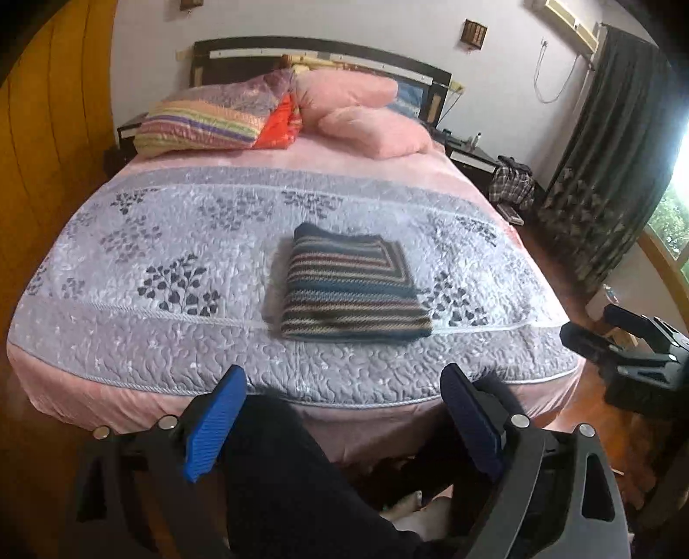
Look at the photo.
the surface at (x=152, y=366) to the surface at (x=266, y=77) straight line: 1.19 m
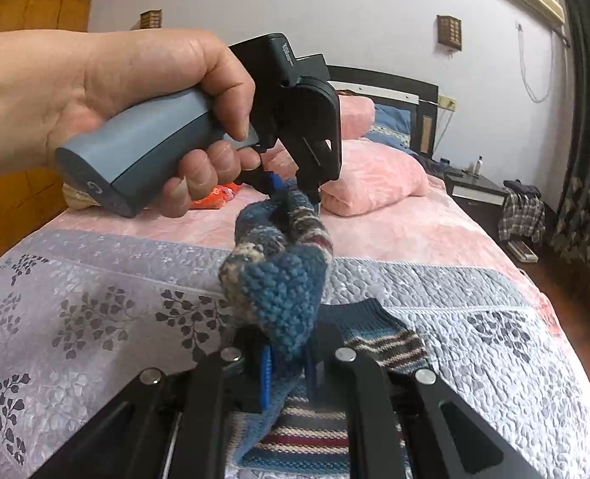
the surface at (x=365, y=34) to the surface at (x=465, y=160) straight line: 1.10 m
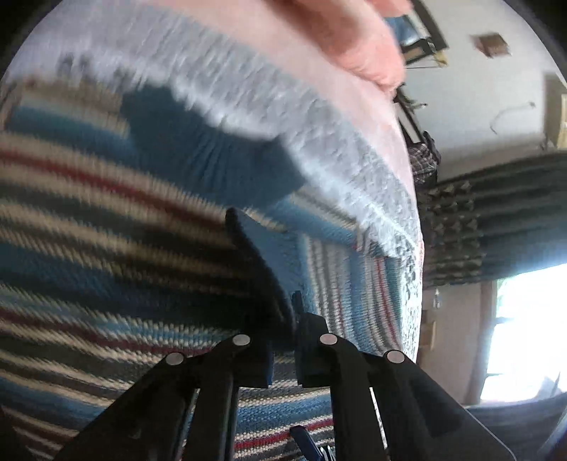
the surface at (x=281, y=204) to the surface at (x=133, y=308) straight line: 0.15 m
